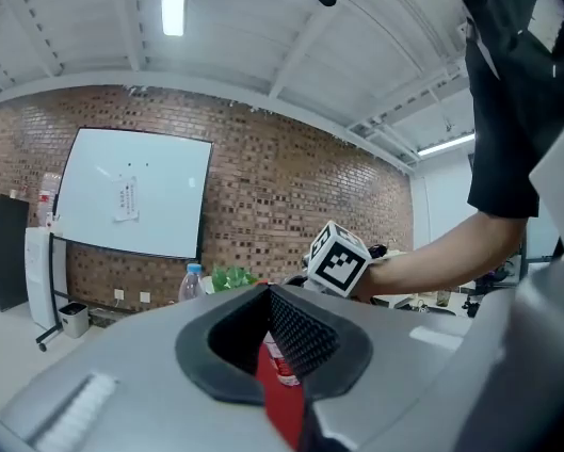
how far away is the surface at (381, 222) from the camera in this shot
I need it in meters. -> About 2.584 meters from the camera.
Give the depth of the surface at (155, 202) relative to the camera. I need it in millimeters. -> It's about 923 millimeters away.
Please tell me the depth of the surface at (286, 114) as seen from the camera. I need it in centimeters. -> 179.8 centimeters, roughly.
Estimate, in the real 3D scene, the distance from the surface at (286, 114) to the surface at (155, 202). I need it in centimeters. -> Straight line: 183.0 centimeters.
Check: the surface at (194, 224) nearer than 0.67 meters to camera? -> no
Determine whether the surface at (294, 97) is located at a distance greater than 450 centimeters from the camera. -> no
